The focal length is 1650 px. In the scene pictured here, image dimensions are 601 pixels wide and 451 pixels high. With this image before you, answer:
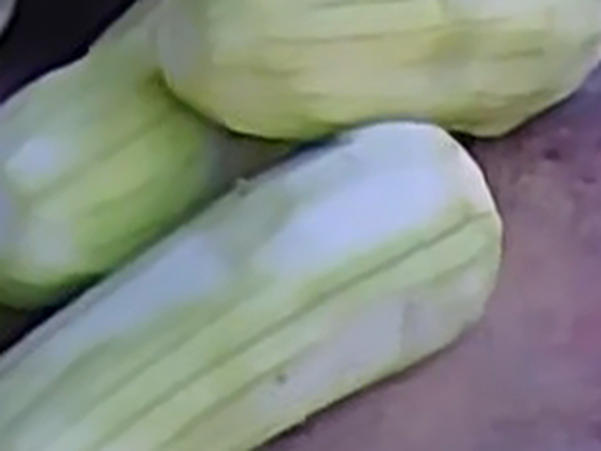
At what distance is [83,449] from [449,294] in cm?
14.1

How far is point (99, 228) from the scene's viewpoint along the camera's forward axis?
0.499 metres

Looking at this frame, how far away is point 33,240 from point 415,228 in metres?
0.119

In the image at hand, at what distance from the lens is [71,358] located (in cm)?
46.3

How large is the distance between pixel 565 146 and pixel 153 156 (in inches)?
9.32

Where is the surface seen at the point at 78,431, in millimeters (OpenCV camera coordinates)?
(-58, 54, 450)

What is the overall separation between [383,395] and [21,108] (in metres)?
0.149

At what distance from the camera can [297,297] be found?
49.2cm

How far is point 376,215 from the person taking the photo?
0.521 metres

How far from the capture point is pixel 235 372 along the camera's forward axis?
18.82 inches

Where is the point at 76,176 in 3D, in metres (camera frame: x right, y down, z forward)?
(-0.066, -0.015, 0.496)

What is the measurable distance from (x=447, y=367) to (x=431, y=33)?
0.373ft

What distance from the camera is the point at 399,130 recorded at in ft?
1.815

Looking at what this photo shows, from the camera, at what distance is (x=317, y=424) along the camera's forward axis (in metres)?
0.524

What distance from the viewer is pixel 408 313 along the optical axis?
524 millimetres

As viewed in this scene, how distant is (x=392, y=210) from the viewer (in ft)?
1.728

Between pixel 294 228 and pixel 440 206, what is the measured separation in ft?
0.189

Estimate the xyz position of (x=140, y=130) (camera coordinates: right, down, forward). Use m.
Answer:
(-0.050, -0.030, 0.522)
